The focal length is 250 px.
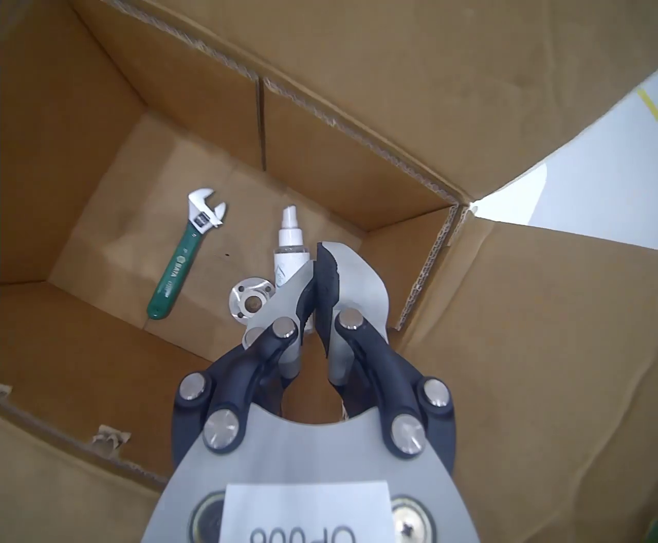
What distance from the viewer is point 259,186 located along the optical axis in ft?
0.963

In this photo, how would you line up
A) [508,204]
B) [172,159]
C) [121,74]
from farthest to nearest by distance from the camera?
[508,204]
[172,159]
[121,74]

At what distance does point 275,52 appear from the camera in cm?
12.6

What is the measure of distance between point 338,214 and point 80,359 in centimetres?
27.3

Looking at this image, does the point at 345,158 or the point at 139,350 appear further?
the point at 139,350

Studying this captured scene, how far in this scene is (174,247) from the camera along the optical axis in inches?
10.94

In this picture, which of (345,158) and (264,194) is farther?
(264,194)

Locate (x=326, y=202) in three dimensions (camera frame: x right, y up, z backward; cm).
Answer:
(0.7, 6.7, -28.3)

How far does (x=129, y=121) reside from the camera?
25.5cm

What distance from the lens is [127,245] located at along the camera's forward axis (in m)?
0.269

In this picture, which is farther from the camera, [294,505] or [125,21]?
[125,21]

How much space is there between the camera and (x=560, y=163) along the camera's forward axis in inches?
15.43

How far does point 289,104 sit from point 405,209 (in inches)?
4.64

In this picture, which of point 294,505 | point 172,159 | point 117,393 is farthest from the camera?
point 172,159

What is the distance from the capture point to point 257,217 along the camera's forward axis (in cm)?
29.3

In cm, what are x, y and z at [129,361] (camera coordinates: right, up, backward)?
(-16.8, -8.9, -21.1)

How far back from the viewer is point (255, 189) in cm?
29.2

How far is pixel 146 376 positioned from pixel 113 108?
253mm

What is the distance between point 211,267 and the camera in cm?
28.5

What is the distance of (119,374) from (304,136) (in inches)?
9.24

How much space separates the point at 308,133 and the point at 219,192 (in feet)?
0.518

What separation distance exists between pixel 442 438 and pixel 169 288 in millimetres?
286

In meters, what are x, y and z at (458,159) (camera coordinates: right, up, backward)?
(0.079, 0.059, -0.139)
